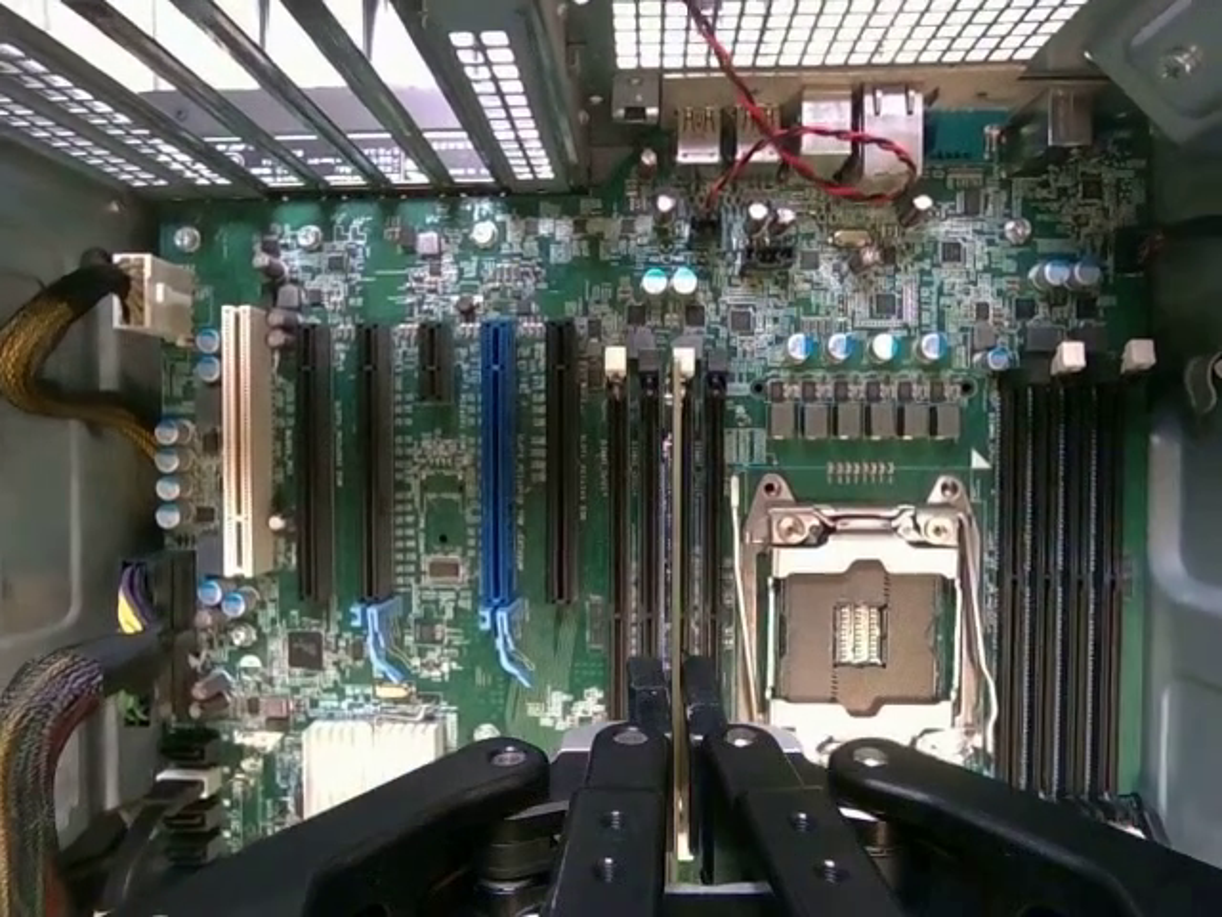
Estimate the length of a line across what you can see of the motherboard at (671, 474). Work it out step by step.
Real size ≈ 31.5 cm
Opposite edges: (162, 505), (1141, 446)
Size in the image = sqrt((1141 - 162)^2 + (505 - 446)^2) = 981 px
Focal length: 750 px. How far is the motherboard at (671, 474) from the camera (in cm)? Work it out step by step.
Distance from the camera = focal length * real size / size in the image = 750 * 31.5 / 981 = 24.1 cm
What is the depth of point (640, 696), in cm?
13.4
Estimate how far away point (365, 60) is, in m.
0.164
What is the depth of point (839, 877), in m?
0.075
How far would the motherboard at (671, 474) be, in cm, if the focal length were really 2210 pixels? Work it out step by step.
Distance from the camera = focal length * real size / size in the image = 2210 * 31.5 / 981 = 71.0 cm
